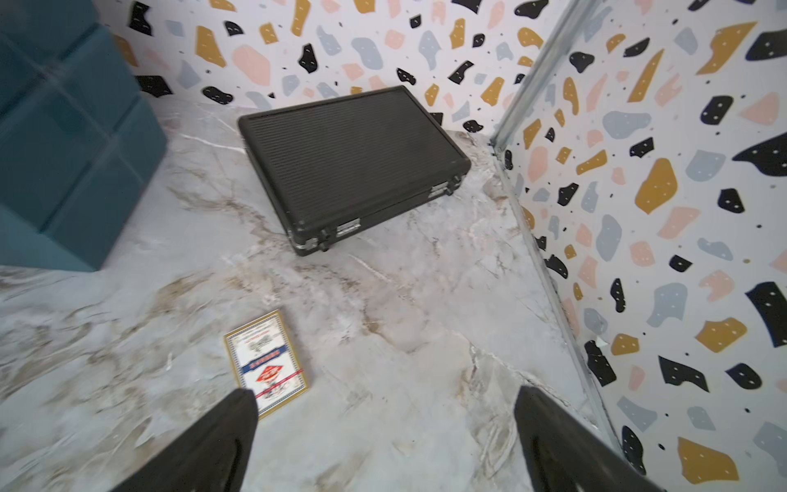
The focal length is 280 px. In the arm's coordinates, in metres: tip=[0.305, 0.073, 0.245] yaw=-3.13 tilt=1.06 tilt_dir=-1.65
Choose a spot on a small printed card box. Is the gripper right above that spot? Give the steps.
Small printed card box: pixel (266, 361)
Going straight down, the gripper lands at: (352, 428)
Offset right in the image ≈ -0.094 m
Offset up in the image ≈ 0.052 m
Image right, in the arm's axes = (cos(yaw), sin(yaw)) = (cos(-3.13), sin(-3.13)) = (-1.000, -0.012)
Image up, in the arm's axes = (-sin(yaw), cos(yaw)) = (0.012, -1.000)
Move = offset right · image right + offset up · image up = -0.094 · (-1.000, -0.012) + 0.052 · (0.012, -1.000) = (0.095, -0.051) m
New position = tip + move = (0.305, 0.073) + (0.095, -0.051) = (0.400, 0.022) m
Length of the move = √(0.095² + (-0.051)²) = 0.108 m
Lined up (within 0.02 m)? 0.108 ≥ 0.02, so no
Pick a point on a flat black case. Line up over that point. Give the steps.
Flat black case: pixel (354, 167)
Going straight down, the gripper lands at: (352, 428)
Offset right in the image ≈ -0.025 m
Offset up in the image ≈ 0.283 m
Image right, in the arm's axes = (cos(yaw), sin(yaw)) = (cos(-3.13), sin(-3.13)) = (-1.000, -0.012)
Image up, in the arm's axes = (-sin(yaw), cos(yaw)) = (0.012, -1.000)
Move = offset right · image right + offset up · image up = -0.025 · (-1.000, -0.012) + 0.283 · (0.012, -1.000) = (0.028, -0.283) m
New position = tip + move = (0.305, 0.073) + (0.028, -0.283) = (0.333, -0.210) m
Length of the move = √(0.028² + (-0.283)²) = 0.284 m
Lined up before moving (within 0.02 m)? 0.284 ≥ 0.02, so no
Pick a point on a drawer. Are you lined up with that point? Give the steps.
Drawer: pixel (63, 148)
Going straight down, the gripper lands at: (352, 428)
Offset right in the image ≈ -0.276 m
Offset up in the image ≈ 0.185 m
Image right, in the arm's axes = (cos(yaw), sin(yaw)) = (cos(-3.13), sin(-3.13)) = (-1.000, -0.012)
Image up, in the arm's axes = (-sin(yaw), cos(yaw)) = (0.012, -1.000)
Move = offset right · image right + offset up · image up = -0.276 · (-1.000, -0.012) + 0.185 · (0.012, -1.000) = (0.278, -0.182) m
New position = tip + move = (0.305, 0.073) + (0.278, -0.182) = (0.583, -0.109) m
Length of the move = √(0.278² + (-0.182)²) = 0.332 m
Lined up (within 0.02 m)? 0.332 ≥ 0.02, so no
